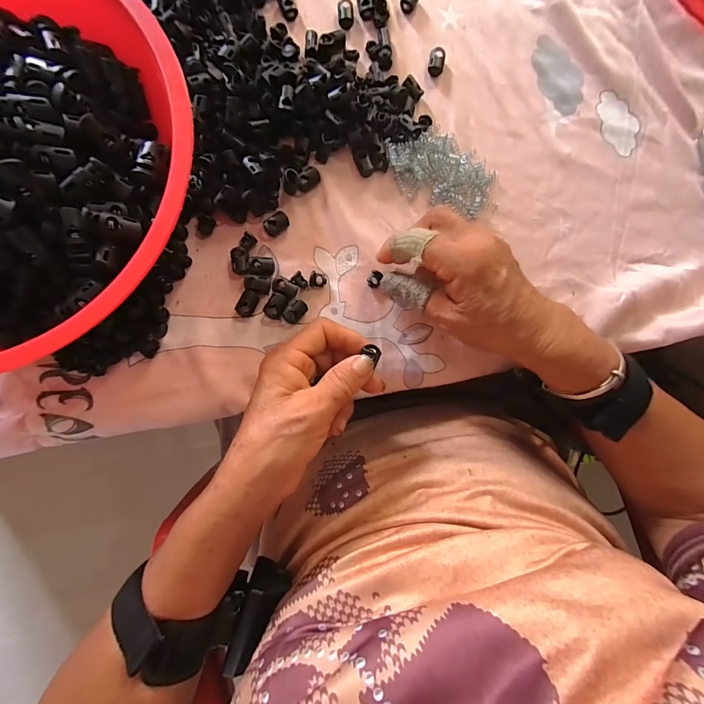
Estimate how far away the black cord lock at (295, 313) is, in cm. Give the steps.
Endpoints: (303, 301), (286, 322)
True size ≈ 2.2 cm
Size in pixels = sqrt((303 - 286)^2 + (322 - 301)^2) = 27 px
Focal length ≈ 330 px
Distance = focal length * true size / size in pixels = 330 * 2.2 / 27 = 26.9 cm
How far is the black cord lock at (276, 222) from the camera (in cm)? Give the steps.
Endpoints: (265, 232), (287, 215)
True size ≈ 2.3 cm
Size in pixels = sqrt((287 - 265)^2 + (232 - 215)^2) = 28 px
Distance = focal length * true size / size in pixels = 330 * 2.3 / 28 = 27.1 cm
